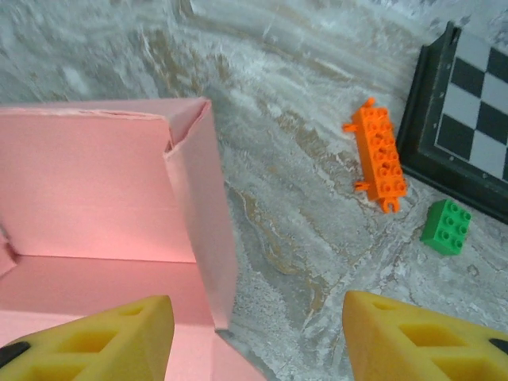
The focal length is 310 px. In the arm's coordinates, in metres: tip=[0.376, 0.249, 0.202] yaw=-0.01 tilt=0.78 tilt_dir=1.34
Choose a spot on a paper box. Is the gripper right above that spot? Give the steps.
Paper box: pixel (115, 216)
Going straight down, the gripper lands at: (231, 301)
Offset right in the image: about -0.063 m
Offset up in the image: about 0.045 m
Image right, in the arm's axes = (cos(yaw), sin(yaw)) = (cos(-0.01), sin(-0.01)) = (1.000, -0.010)
Image up, in the arm's axes = (-sin(yaw), cos(yaw)) = (0.010, 1.000)
Move = offset right * image right + offset up * image up = -0.063 * (1.000, -0.010) + 0.045 * (0.010, 1.000) = (-0.063, 0.046) m
Target = tip + move = (0.376, 0.249) + (-0.063, 0.046) = (0.313, 0.295) m
Length of the move = sqrt((-0.063)^2 + 0.046^2) = 0.078 m
Lined up (within 0.02 m)? 0.078 >= 0.02, so no
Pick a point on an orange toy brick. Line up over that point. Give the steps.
Orange toy brick: pixel (383, 182)
Going straight down, the gripper lands at: (231, 301)
Offset right in the image: about 0.160 m
Offset up in the image: about 0.103 m
Image right, in the arm's axes = (cos(yaw), sin(yaw)) = (cos(-0.01), sin(-0.01)) = (1.000, -0.010)
Image up, in the arm's axes = (-sin(yaw), cos(yaw)) = (0.010, 1.000)
Move = offset right * image right + offset up * image up = 0.160 * (1.000, -0.010) + 0.103 * (0.010, 1.000) = (0.161, 0.101) m
Target = tip + move = (0.376, 0.249) + (0.161, 0.101) = (0.537, 0.350) m
Length of the move = sqrt(0.161^2 + 0.101^2) = 0.190 m
Already lined up (within 0.02 m)? 0.190 >= 0.02, so no
